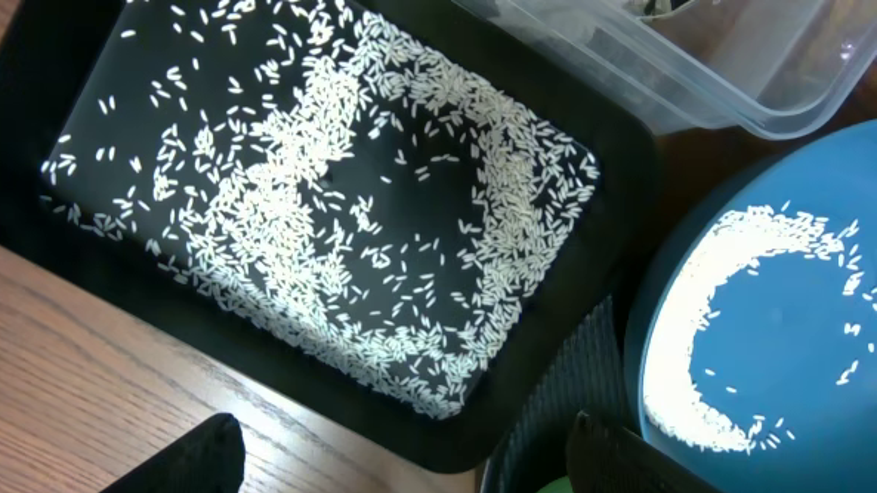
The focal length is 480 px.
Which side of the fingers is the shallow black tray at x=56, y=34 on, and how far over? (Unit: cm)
It's 15.7 cm to the left.

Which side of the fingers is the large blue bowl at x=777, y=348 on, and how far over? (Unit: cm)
It's 20.4 cm to the right.

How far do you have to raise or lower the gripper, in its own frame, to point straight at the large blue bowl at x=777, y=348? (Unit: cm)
The gripper should go 8.4 cm down.

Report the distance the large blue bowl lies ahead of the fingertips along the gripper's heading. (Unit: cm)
Around 14.6 cm to go.

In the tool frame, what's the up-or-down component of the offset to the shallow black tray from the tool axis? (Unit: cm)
Go 7.2 cm up.

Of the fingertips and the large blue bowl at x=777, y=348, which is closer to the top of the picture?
The large blue bowl at x=777, y=348 is closer to the top edge than the fingertips.

